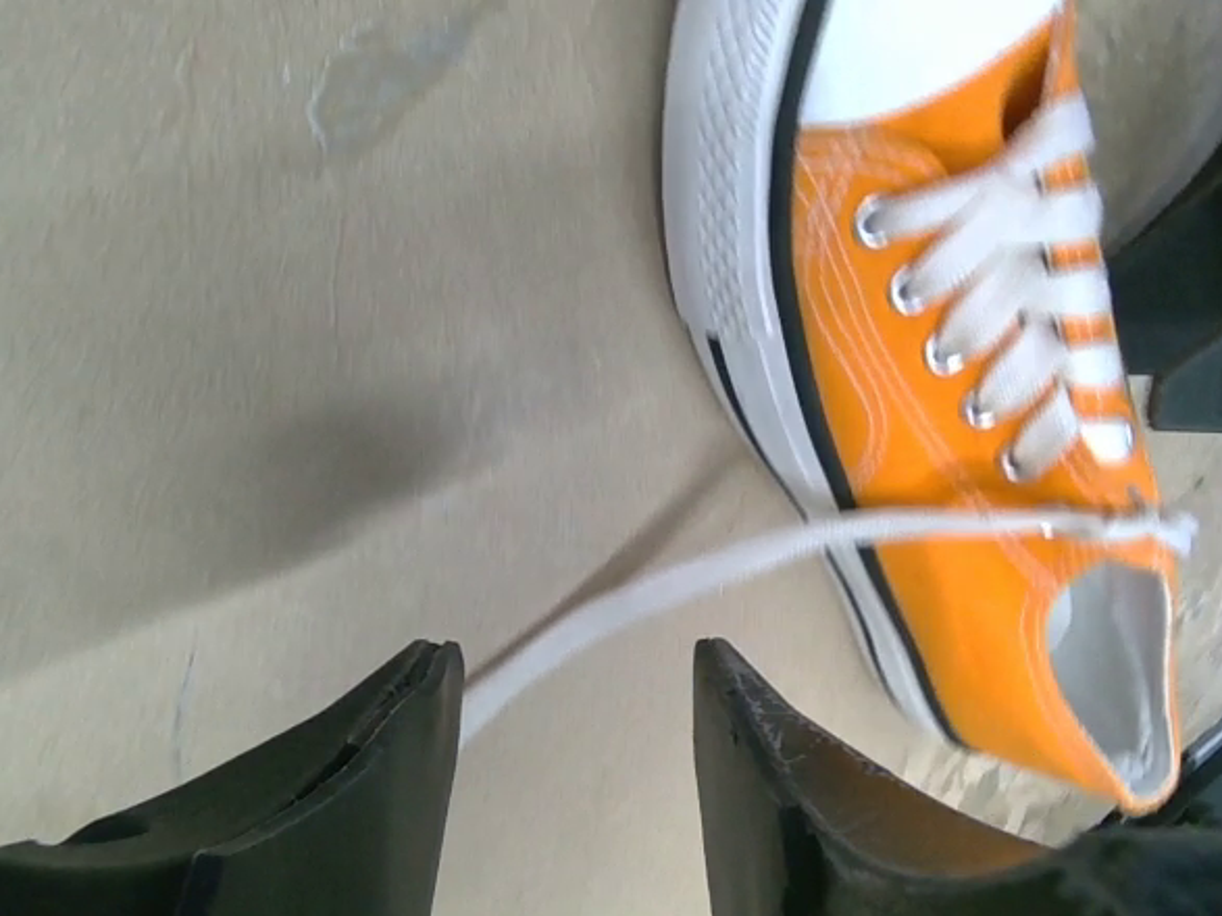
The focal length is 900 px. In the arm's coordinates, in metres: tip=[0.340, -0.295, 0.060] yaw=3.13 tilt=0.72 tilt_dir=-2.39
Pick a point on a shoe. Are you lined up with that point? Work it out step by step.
Shoe: at (881, 196)
Spot straight below the gripper: (468, 566)
Error right in the image ≈ 0.067 m
Error up in the image ≈ 0.072 m
Image right, in the arm's axes = (cos(yaw), sin(yaw)) = (cos(3.13), sin(3.13)) = (-1.000, 0.012)
Image up, in the arm's axes = (-sin(yaw), cos(yaw)) = (-0.012, -1.000)
Move = error right * image right + error up * image up = 0.067 * (-1.000, 0.012) + 0.072 * (-0.012, -1.000) = (-0.068, -0.071) m
Goal = tip + move = (0.340, -0.295) + (-0.068, -0.071) = (0.272, -0.366) m
Distance to move = sqrt((-0.068)^2 + (-0.071)^2) = 0.098 m
Lined up (within 0.02 m)? 0.098 >= 0.02, so no
